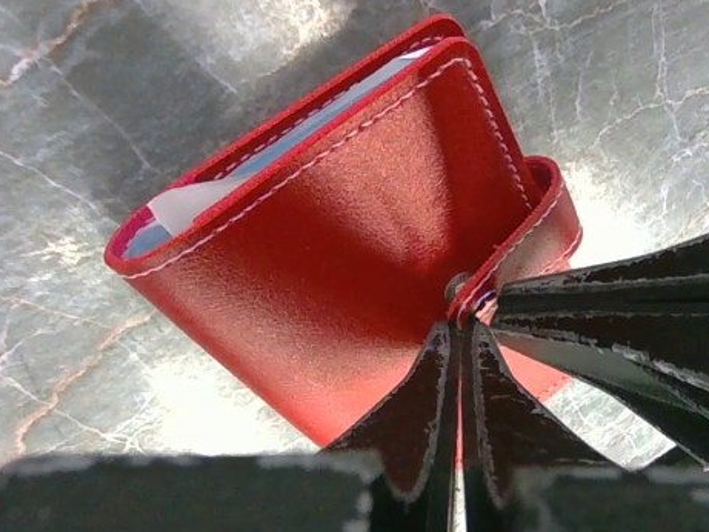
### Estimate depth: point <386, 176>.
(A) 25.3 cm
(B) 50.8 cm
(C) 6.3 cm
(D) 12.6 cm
D

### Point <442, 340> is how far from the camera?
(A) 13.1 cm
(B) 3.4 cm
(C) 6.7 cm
A

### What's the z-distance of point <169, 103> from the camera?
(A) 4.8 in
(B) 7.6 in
A

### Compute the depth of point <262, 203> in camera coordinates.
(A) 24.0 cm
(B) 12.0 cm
B

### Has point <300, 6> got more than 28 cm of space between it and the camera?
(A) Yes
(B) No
B

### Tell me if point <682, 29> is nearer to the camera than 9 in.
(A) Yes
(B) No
A

